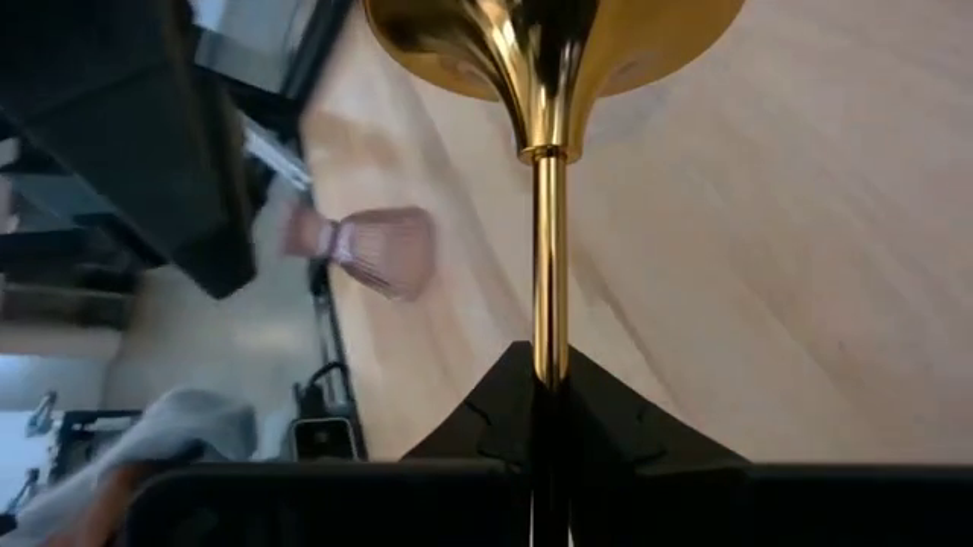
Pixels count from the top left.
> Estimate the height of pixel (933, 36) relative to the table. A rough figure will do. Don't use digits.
Zero centimetres
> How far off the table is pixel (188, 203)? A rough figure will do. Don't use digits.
Seventeen centimetres
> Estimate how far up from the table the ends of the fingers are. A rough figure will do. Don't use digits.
Ten centimetres
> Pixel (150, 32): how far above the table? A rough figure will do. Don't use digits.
Eighteen centimetres
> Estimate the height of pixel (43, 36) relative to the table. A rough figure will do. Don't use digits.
Nineteen centimetres
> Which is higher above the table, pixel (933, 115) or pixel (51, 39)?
Pixel (51, 39)
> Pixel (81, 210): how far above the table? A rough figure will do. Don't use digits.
Eighteen centimetres
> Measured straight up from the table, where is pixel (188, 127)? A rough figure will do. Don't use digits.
Seventeen centimetres
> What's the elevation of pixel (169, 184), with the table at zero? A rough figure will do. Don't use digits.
Seventeen centimetres
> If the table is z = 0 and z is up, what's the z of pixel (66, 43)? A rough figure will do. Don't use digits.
Nineteen centimetres
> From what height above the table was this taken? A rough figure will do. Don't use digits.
Eighteen centimetres
